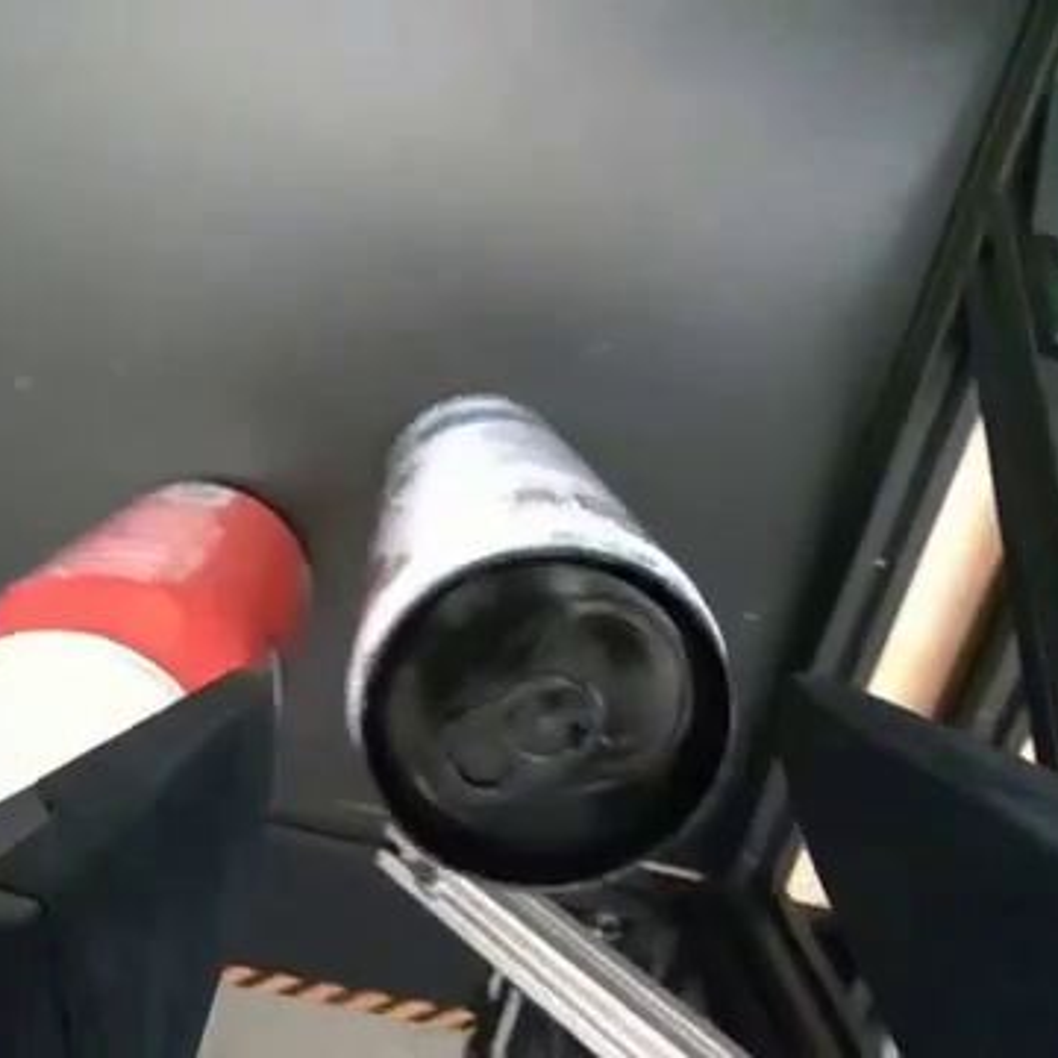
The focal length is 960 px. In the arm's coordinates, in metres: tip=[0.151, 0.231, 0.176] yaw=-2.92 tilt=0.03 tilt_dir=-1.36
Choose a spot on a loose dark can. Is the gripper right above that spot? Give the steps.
Loose dark can: at (545, 677)
Going straight down, the gripper lands at: (514, 604)
Error right in the image ≈ 0.004 m
Error up in the image ≈ -0.010 m
Image right, in the arm's axes = (cos(yaw), sin(yaw)) = (cos(-2.92), sin(-2.92)) = (-0.976, -0.220)
Image up, in the arm's axes = (-sin(yaw), cos(yaw)) = (0.220, -0.976)
Move = error right × image right + error up × image up = 0.004 × (-0.976, -0.220) + (-0.010) × (0.220, -0.976) = (-0.006, 0.009) m
New position = tip + move = (0.151, 0.231) + (-0.006, 0.009) = (0.145, 0.240) m
Length of the move = √((-0.006)² + 0.009²) = 0.011 m
Lined up (within 0.02 m)? 0.011 < 0.02, so yes
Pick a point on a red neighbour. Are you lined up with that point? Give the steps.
Red neighbour: at (101, 662)
Going straight down, the gripper lands at: (514, 604)
Error right in the image ≈ -0.071 m
Error up in the image ≈ -0.024 m
Image right, in the arm's axes = (cos(yaw), sin(yaw)) = (cos(-2.92), sin(-2.92)) = (-0.976, -0.220)
Image up, in the arm's axes = (-sin(yaw), cos(yaw)) = (0.220, -0.976)
Move = error right × image right + error up × image up = -0.071 × (-0.976, -0.220) + (-0.024) × (0.220, -0.976) = (0.064, 0.039) m
New position = tip + move = (0.151, 0.231) + (0.064, 0.039) = (0.215, 0.270) m
Length of the move = √(0.064² + 0.039²) = 0.075 m
Lined up (within 0.02 m)? 0.075 ≥ 0.02, so no
